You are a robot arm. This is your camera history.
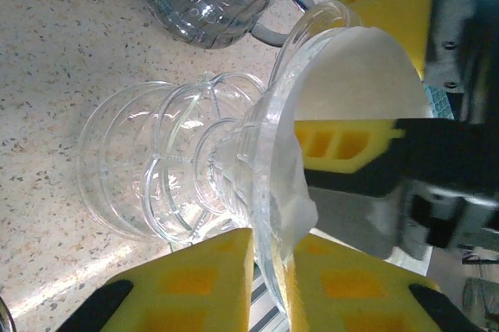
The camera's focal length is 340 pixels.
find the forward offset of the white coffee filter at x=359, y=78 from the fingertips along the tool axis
2.4 inches
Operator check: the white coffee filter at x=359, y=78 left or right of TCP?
Right
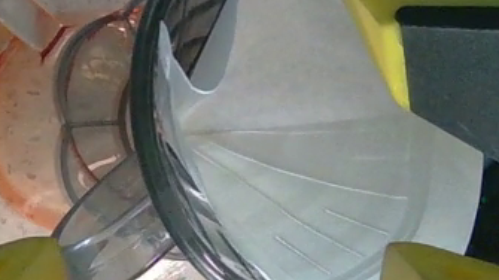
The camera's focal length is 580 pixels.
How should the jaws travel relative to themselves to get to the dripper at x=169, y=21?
Left: 0.5 inches, up: 0.8 inches, forward: 2.0 inches
